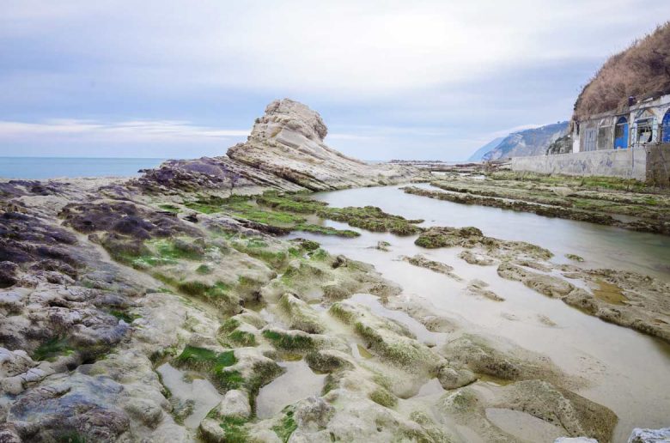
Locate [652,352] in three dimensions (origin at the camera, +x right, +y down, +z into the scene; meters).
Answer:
(6.61, 2.73, 8.12)

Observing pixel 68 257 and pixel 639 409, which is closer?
pixel 639 409

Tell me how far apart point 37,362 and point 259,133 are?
53398mm

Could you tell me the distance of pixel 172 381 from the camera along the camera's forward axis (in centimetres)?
629

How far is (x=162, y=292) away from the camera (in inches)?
369

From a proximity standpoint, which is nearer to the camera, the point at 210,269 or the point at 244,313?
the point at 244,313

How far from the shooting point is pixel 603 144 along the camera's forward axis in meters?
46.3

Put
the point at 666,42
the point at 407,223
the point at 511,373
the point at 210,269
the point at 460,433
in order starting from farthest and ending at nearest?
the point at 666,42 > the point at 407,223 > the point at 210,269 > the point at 511,373 > the point at 460,433

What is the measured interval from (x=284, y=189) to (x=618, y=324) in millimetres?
34775

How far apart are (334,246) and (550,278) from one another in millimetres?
8461

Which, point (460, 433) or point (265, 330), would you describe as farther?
point (265, 330)

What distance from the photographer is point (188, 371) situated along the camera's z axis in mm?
6547

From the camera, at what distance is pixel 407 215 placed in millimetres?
27219

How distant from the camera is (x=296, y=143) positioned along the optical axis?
53469 mm

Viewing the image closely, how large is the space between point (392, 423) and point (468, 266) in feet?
32.9

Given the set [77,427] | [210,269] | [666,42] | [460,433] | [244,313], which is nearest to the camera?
[77,427]

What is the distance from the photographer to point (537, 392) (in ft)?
20.7

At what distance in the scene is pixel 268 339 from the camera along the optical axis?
25.0 feet

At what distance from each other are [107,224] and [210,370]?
853 cm

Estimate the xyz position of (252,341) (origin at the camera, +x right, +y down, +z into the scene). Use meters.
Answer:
(-1.57, 2.29, 7.46)

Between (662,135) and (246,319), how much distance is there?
43.3 m

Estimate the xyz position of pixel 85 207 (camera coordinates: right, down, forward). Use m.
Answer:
(-9.00, -0.51, 14.08)

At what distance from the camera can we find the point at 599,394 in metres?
6.62
